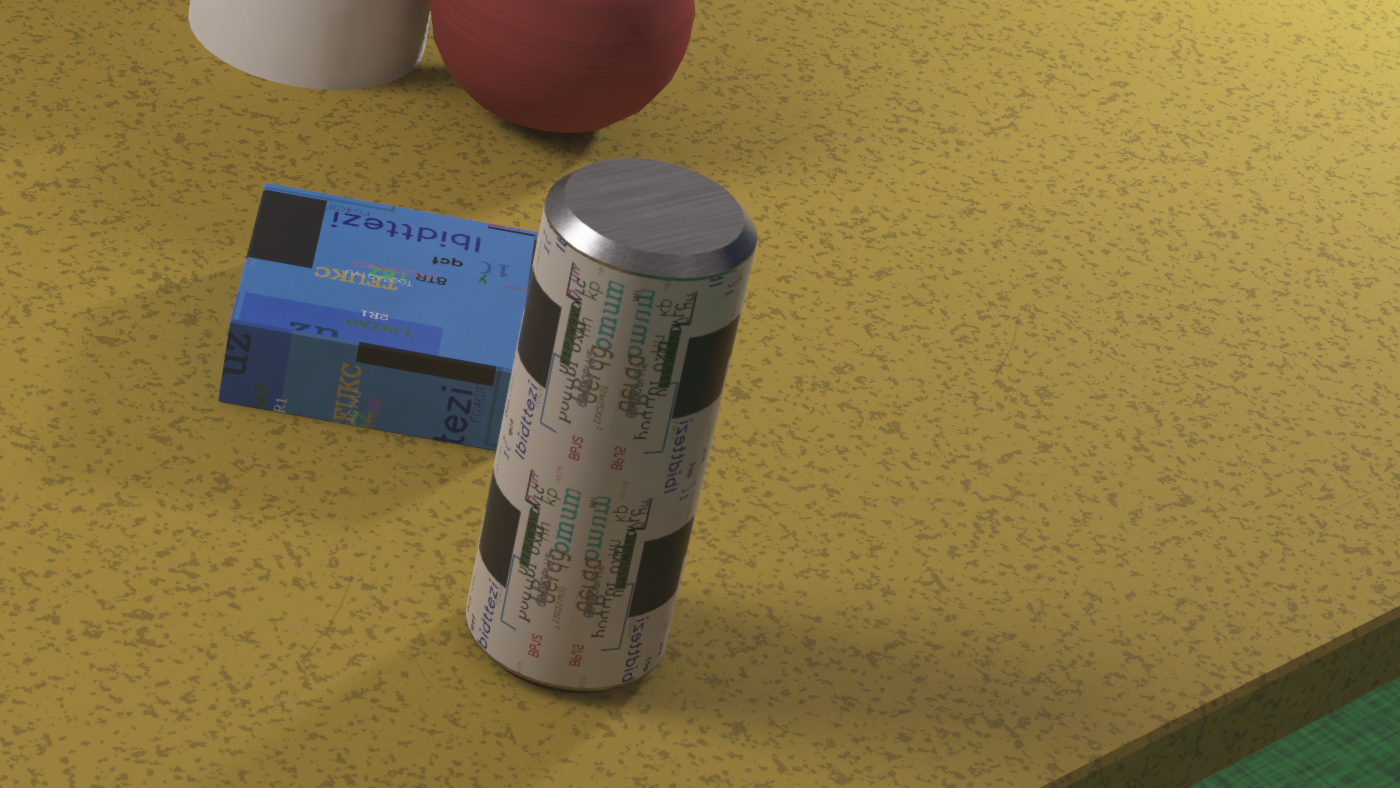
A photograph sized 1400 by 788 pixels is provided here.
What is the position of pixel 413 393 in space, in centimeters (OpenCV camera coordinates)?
(-7.9, 0.0, 119.1)

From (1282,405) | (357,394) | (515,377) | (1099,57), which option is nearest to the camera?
(515,377)

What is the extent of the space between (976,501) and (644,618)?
155 millimetres

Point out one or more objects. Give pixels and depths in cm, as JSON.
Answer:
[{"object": "box", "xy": [378, 317], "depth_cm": 119.6}]

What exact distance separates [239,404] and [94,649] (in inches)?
4.83

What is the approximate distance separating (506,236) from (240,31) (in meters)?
0.150

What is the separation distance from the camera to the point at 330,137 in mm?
1328

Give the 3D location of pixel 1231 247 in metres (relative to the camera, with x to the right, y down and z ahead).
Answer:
(0.169, -0.047, 1.376)

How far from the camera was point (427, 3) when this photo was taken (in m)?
1.365

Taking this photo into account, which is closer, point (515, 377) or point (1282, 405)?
point (515, 377)

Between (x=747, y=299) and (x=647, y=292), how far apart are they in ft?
0.826

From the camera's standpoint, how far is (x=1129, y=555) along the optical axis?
1.217 meters

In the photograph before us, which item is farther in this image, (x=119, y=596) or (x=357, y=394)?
(x=357, y=394)

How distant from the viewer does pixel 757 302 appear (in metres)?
1.294

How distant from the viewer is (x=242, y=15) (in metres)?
1.344

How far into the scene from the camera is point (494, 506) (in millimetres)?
1099

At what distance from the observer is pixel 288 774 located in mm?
1065

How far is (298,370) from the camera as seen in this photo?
118.8 cm
